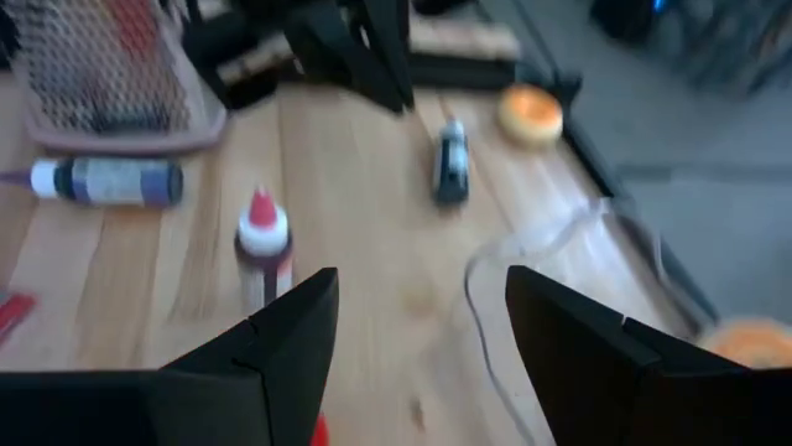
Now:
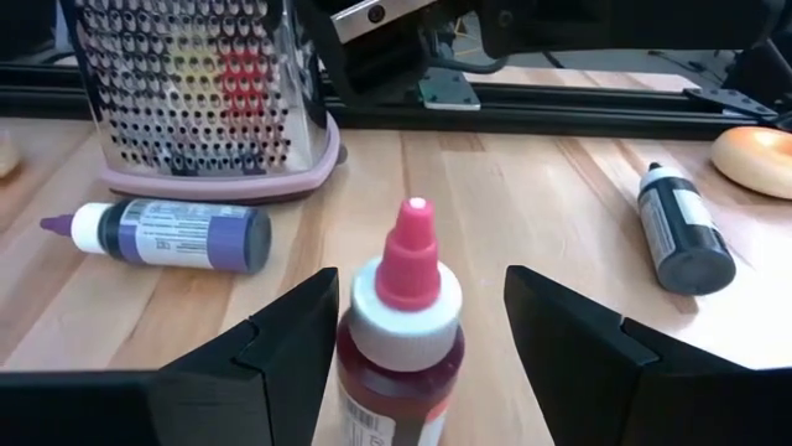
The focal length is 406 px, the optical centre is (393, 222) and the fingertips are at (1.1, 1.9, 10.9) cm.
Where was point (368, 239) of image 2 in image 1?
[253, 177]
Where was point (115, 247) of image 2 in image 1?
[71, 195]
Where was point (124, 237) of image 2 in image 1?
[78, 188]
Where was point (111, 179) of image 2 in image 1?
[44, 139]
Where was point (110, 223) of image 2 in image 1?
[64, 179]
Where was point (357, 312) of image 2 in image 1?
[241, 232]
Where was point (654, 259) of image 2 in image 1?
[433, 185]
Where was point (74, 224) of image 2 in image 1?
[33, 179]
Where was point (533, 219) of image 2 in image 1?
[367, 157]
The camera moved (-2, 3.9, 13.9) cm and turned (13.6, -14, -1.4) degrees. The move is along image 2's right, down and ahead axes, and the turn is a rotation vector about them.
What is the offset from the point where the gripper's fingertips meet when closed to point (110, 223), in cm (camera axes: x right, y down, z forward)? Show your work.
In image 1: (64, 179)
Lens distortion: small
Corrected for the turn = (64, 179) rotated by (-13.6, 14, 1.4) degrees = (203, 270)
Disparity in x = 203 - 110 = 93 px
Pixels from centre = 203 - 393 = -190 px
Depth = (focal length × move right - pixels from centre × move ahead) / disparity = (406 × (-2) - (-190) × 13.9) / 93 = (-812 - (-2641)) / 93 = 1829 / 93 = 19.7 cm
Right of the camera ≈ -13.9 cm
Down from the camera ≈ 0.0 cm
From the fingertips = (right, down, depth) - fingertips = (-13.9, 0.0, 19.7) - (1.1, 1.9, 10.9) = (-15.0, -1.9, 8.8) cm
Between the fingers? no
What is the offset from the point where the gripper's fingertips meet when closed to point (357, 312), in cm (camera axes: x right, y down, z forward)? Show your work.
In image 1: (241, 232)
Lens distortion: small
Corrected for the turn = (241, 232) rotated by (-13.6, 14, 1.4) degrees = (343, 325)
Disparity in x = 343 - 357 = -14 px
Pixels from centre = 343 - 393 = -50 px
Depth = (focal length × move right - pixels from centre × move ahead) / disparity = (406 × (-2) - (-50) × 13.9) / (-14) = (-812 - (-695)) / (-14) = -117 / (-14) = 8.4 cm
Right of the camera = (x - centre x) × depth / focal length = (357 - 393) × 8.4 / 406 = -0.7 cm
Down from the camera = (y - centre y) × depth / focal length = (312 - 222) × 8.4 / 406 = 1.9 cm
From the fingertips = (right, down, depth) - fingertips = (-0.7, 1.9, 8.4) - (1.1, 1.9, 10.9) = (-1.8, 0.0, -2.5) cm
Between the fingers? yes
